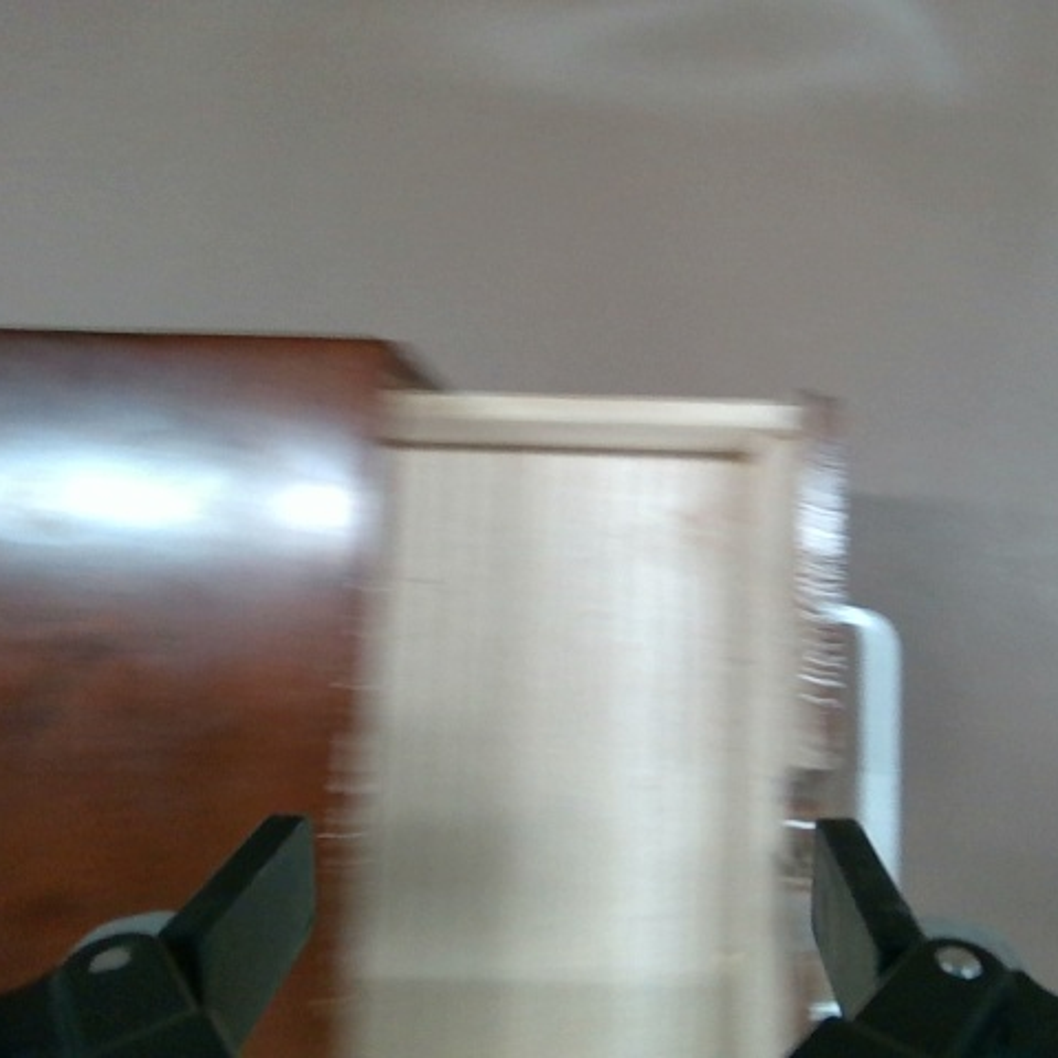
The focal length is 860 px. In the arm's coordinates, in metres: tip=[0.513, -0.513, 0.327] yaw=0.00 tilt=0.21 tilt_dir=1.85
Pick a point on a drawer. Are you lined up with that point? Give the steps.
Drawer: pixel (565, 708)
Going straight down, the gripper lands at: (622, 736)
Gap right in the picture ~ -0.024 m
Gap up in the picture ~ 0.013 m
Picture right, in the arm's axes = (cos(yaw), sin(yaw)) = (cos(0.00), sin(0.00)) = (1.000, 0.000)
Picture up, in the arm's axes = (-sin(yaw), cos(yaw)) = (0.000, 1.000)
Move = gap right * picture right + gap up * picture up = -0.024 * (1.000, 0.000) + 0.013 * (0.000, 1.000) = (-0.024, 0.013) m
Target = tip + move = (0.513, -0.513) + (-0.024, 0.013) = (0.489, -0.500) m
Distance to move = sqrt((-0.024)**2 + 0.013**2) = 0.027 m
Lined up (within 0.02 m)? 0.027 >= 0.02, so no
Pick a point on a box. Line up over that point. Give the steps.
Box: pixel (124, 662)
Going straight down, the gripper lands at: (622, 736)
Gap right in the picture ~ -0.171 m
Gap up in the picture ~ 0.037 m
Picture right, in the arm's axes = (cos(yaw), sin(yaw)) = (cos(0.00), sin(0.00)) = (1.000, 0.000)
Picture up, in the arm's axes = (-sin(yaw), cos(yaw)) = (0.000, 1.000)
Move = gap right * picture right + gap up * picture up = -0.171 * (1.000, 0.000) + 0.037 * (0.000, 1.000) = (-0.171, 0.037) m
Target = tip + move = (0.513, -0.513) + (-0.171, 0.037) = (0.342, -0.476) m
Distance to move = sqrt((-0.171)**2 + 0.037**2) = 0.175 m
Already lined up (within 0.02 m)? 0.175 >= 0.02, so no
